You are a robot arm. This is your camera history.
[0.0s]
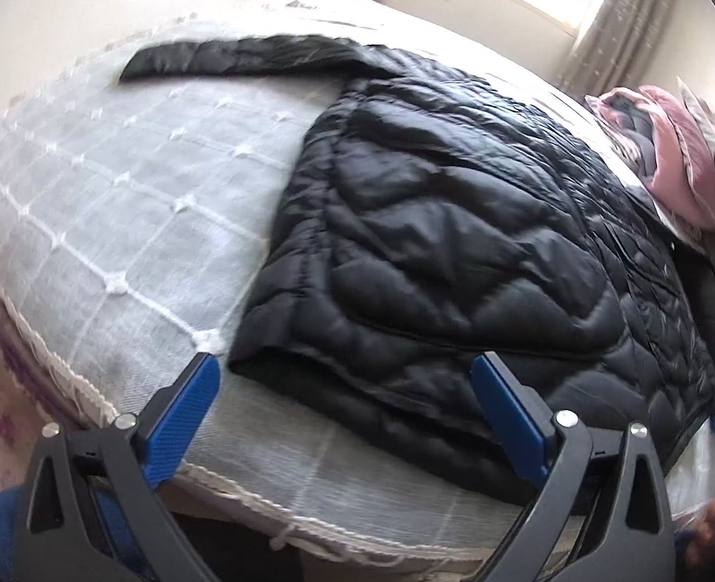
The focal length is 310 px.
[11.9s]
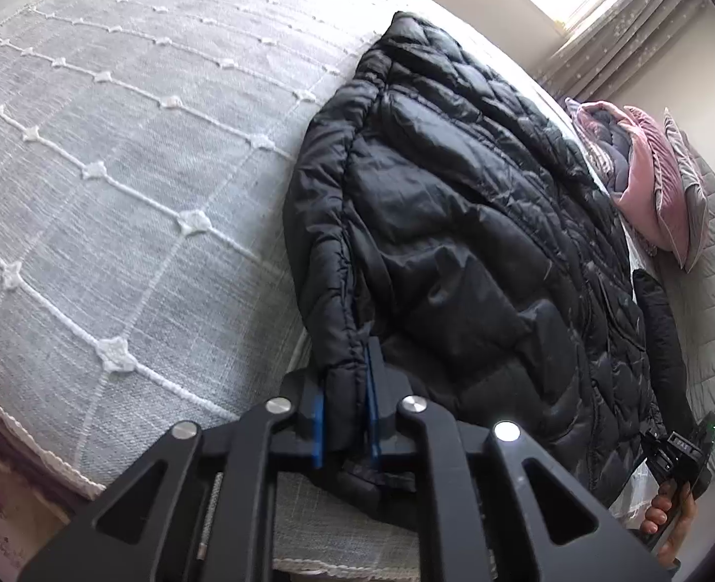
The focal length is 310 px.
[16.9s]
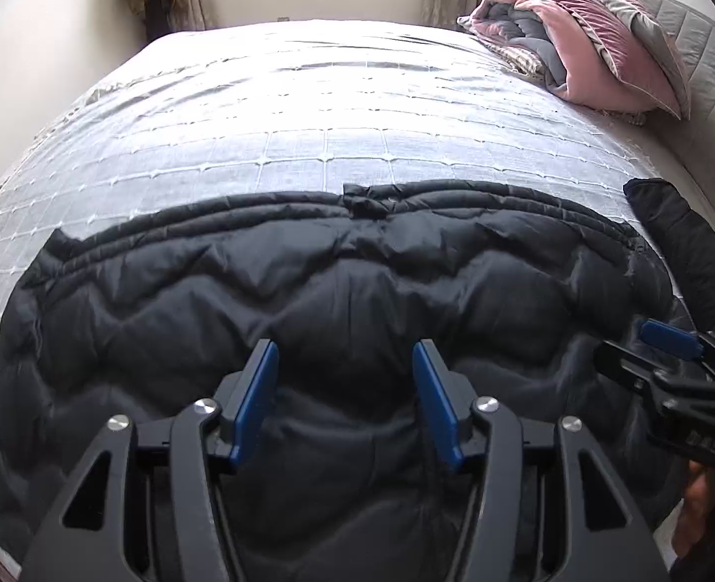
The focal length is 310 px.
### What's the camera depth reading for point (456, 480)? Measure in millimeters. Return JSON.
{"estimate_mm": 149}

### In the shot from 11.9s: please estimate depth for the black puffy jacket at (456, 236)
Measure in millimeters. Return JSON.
{"estimate_mm": 170}

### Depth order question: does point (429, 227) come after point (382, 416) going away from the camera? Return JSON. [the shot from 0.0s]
{"estimate": true}

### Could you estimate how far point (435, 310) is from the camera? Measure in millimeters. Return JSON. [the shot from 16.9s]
{"estimate_mm": 193}

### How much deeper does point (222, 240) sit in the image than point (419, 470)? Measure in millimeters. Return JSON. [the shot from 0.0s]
{"estimate_mm": 44}

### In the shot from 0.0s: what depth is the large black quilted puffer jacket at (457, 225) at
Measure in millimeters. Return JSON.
{"estimate_mm": 170}

